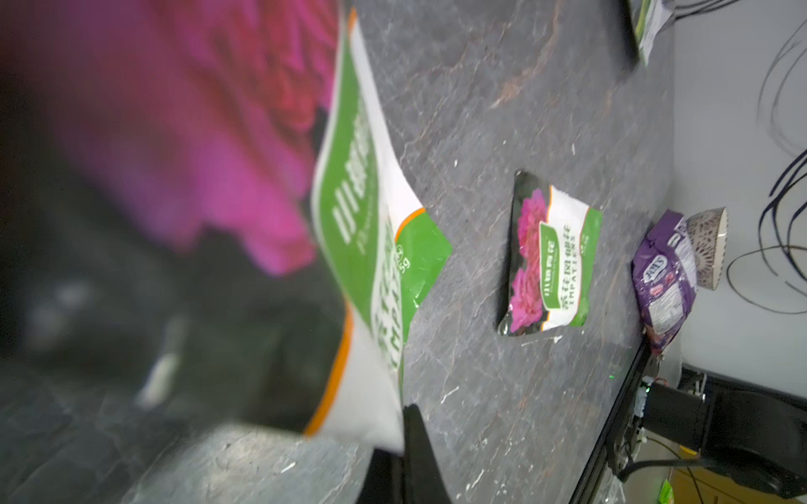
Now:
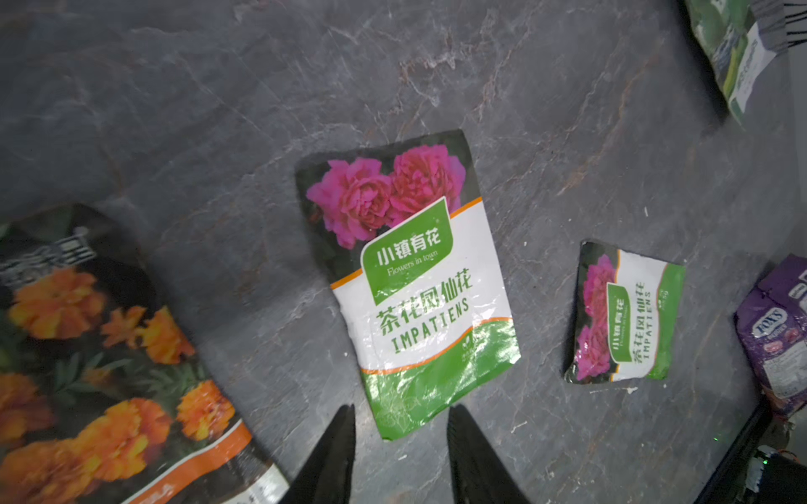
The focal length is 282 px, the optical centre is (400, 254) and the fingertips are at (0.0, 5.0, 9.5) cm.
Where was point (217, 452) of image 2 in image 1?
out of view
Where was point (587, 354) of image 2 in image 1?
[521, 301]
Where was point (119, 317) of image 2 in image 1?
out of view
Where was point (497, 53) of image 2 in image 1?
out of view
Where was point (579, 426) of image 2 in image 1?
[512, 383]
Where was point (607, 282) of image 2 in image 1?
[539, 221]
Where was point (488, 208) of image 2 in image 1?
[407, 101]
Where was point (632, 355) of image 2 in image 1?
[560, 301]
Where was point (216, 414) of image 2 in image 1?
out of view
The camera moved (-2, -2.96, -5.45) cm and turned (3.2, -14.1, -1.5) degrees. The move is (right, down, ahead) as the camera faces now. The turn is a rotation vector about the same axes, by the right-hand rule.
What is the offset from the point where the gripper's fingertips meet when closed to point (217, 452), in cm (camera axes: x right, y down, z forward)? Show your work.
Same point in image 1: out of view, so can't triangulate
Depth: about 12.5 cm
Right of the camera: about -8.1 cm
Down from the camera: about 8.2 cm
Offset = (right, down, depth) - fingertips = (-8.1, 8.2, 12.5) - (0.0, 5.0, 9.5) = (-8.1, 3.2, 3.0) cm
Is that point where the fingertips would close? no
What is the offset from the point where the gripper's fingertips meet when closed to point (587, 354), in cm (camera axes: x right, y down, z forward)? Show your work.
Same point in image 1: (521, 301)
Lens distortion: small
With the camera's turn undone = (521, 301) rotated by (-3.2, 14.1, 1.5) degrees = (615, 331)
Disparity in x = 615 - 587 = 28 px
Pixels from centre = 615 - 400 = 215 px
Depth = (focal length * move right - pixels from centre * move ahead) / disparity = (282 * (-2) - 215 * (-5.45)) / 28 = (-564 - (-1171.75)) / 28 = 607.75 / 28 = 21.7 cm
Right of the camera: about 14.5 cm
Down from the camera: about 7.1 cm
Offset = (right, down, depth) - fingertips = (14.5, 7.1, 21.7) - (0.0, 5.0, 9.5) = (14.5, 2.1, 12.2) cm
Is that point where the fingertips would close? no
